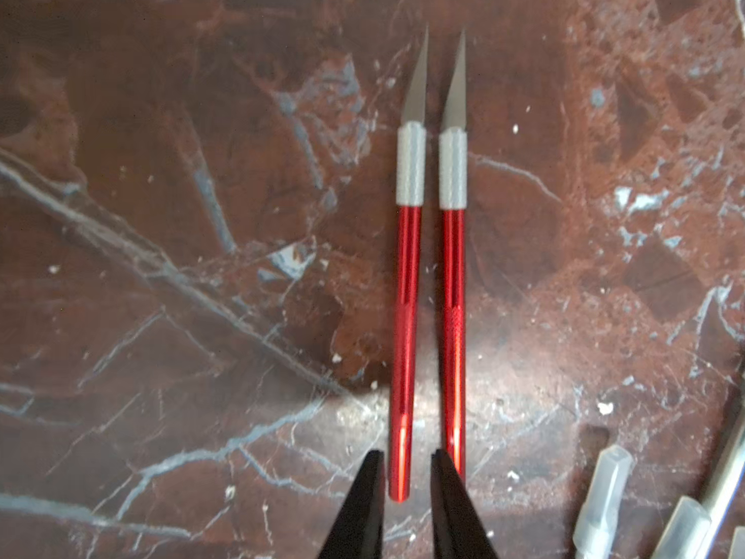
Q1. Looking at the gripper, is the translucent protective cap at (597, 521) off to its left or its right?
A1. right

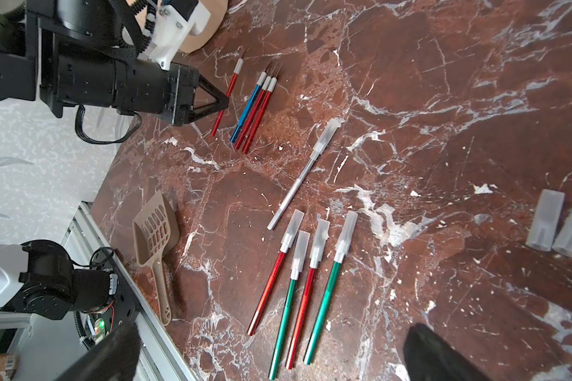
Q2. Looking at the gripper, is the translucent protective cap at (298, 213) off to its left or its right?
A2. right

